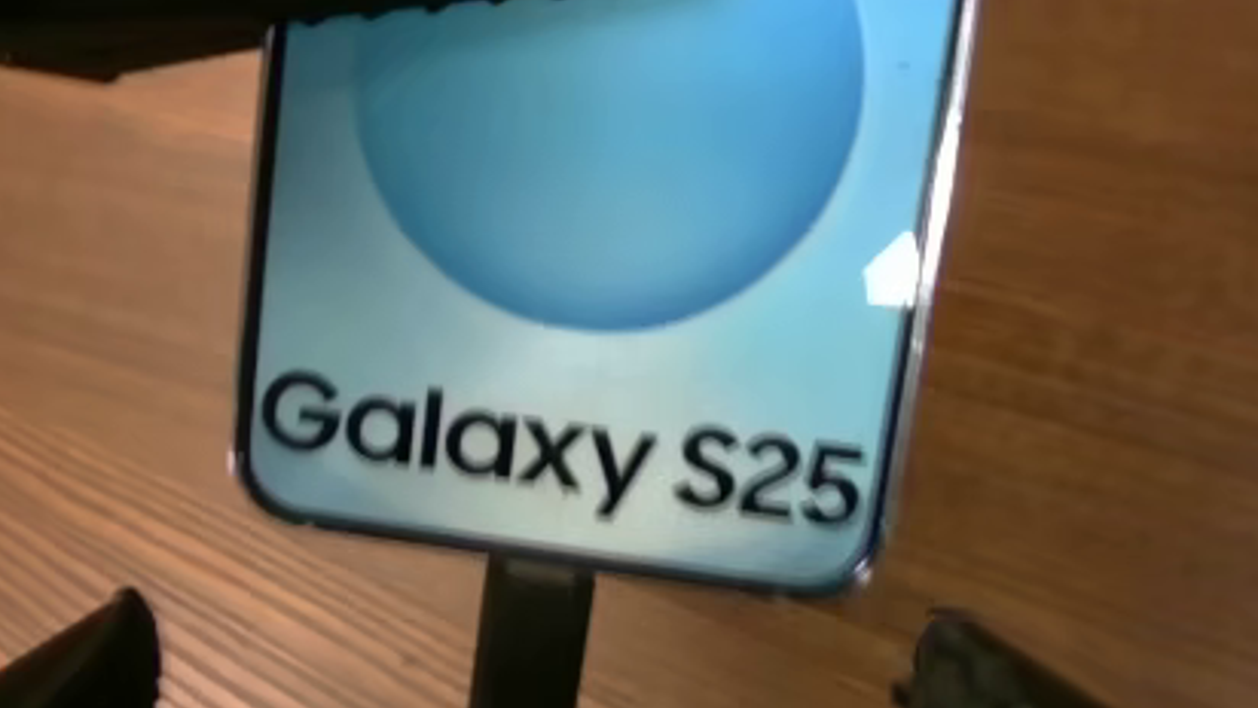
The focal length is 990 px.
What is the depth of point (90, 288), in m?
0.38
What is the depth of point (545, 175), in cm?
10.2
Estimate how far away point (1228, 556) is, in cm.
22.5
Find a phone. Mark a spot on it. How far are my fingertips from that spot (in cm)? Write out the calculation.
Where the fingertips would meet: pixel (531, 654), depth ≈ 9.5 cm
Phone: pixel (599, 202), depth ≈ 10.2 cm
Ahead = object depth - fingertip depth = 10.2 - 9.5 = 0.7 cm
Right of the fingertips ≈ 0.7 cm
Down from the fingertips ≈ -4.4 cm
Distance = √(ahead² + right² + down²) = √(0.7² + 0.7² + (-4.4)²) = 4.5 cm
